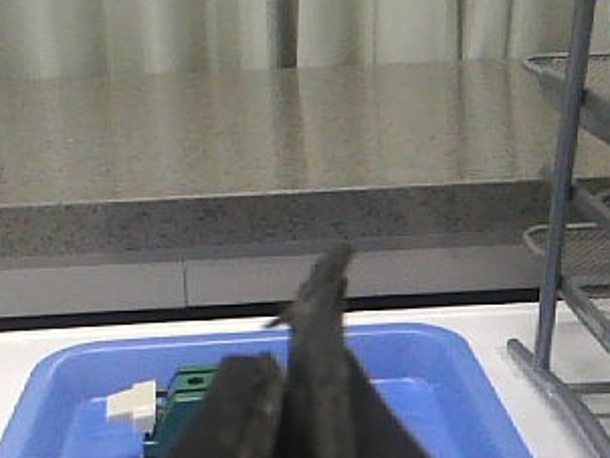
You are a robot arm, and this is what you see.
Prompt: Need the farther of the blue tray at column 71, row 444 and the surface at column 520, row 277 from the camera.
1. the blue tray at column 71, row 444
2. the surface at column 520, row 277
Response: 2. the surface at column 520, row 277

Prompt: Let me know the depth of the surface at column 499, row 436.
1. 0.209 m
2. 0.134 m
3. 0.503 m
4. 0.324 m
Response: 3. 0.503 m

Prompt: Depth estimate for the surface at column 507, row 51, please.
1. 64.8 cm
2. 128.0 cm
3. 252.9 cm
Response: 2. 128.0 cm

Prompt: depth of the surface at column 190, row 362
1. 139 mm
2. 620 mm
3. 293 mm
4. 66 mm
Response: 2. 620 mm

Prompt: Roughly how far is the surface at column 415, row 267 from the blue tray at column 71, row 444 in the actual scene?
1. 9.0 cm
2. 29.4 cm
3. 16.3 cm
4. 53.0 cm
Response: 2. 29.4 cm

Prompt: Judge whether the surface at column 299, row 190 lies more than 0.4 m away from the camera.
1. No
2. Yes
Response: 2. Yes

